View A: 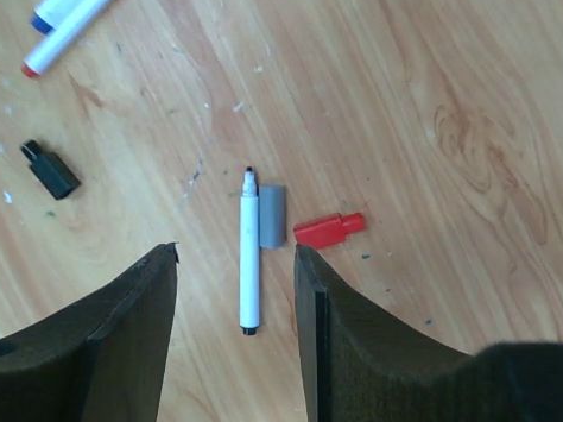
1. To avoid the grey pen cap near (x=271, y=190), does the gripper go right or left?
Left
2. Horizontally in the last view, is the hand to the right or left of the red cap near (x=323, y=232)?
Left
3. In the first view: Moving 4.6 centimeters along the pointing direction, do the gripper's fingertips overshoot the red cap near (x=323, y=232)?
No
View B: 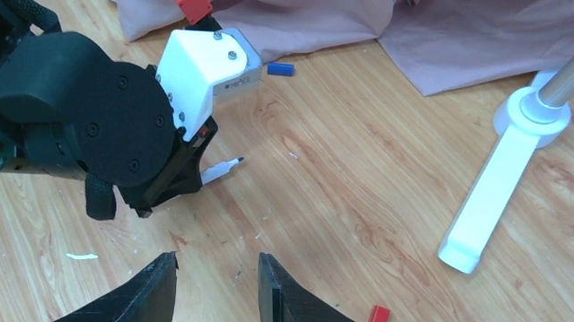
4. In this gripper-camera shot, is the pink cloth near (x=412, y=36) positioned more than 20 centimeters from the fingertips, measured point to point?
Yes
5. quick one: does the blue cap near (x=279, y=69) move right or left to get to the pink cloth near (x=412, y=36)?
Right
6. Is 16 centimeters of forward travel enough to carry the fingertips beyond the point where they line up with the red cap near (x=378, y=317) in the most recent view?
Yes
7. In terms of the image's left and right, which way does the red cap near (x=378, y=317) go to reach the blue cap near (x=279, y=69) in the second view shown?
Left
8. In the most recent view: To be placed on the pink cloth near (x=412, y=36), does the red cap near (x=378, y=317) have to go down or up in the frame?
Up
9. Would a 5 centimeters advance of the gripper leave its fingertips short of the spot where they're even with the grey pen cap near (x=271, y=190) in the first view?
Yes
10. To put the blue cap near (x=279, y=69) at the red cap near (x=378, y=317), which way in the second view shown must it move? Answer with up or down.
Down
